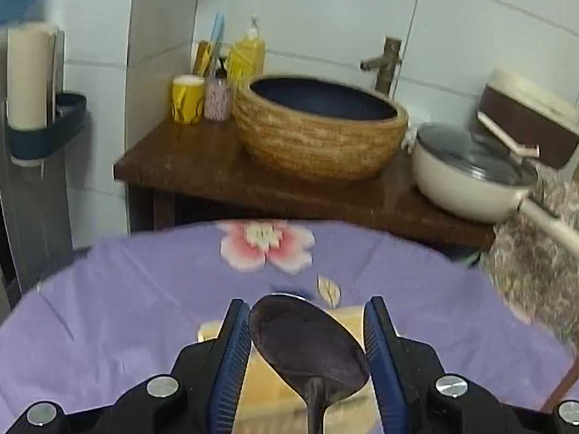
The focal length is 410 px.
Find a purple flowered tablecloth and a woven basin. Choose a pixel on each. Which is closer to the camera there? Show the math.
Purple flowered tablecloth: pixel (122, 327), depth ~ 41.4 cm
Woven basin: pixel (321, 125), depth ~ 73.8 cm
Depths: 41.4 < 73.8
Answer: purple flowered tablecloth
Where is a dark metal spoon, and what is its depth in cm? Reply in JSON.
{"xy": [310, 368], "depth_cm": 11.2}
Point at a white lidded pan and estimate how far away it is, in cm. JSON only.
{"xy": [480, 172], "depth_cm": 73.4}
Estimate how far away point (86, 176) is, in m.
0.852
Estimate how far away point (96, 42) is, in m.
0.706
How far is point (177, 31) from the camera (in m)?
0.949
